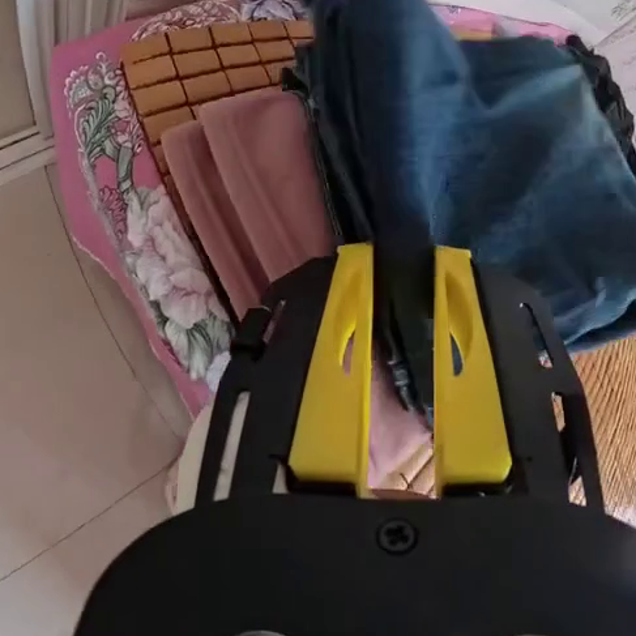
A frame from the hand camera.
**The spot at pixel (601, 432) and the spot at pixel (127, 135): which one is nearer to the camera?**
The spot at pixel (127, 135)

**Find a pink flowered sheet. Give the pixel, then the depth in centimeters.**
(120, 183), 22 cm

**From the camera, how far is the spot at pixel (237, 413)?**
8 cm

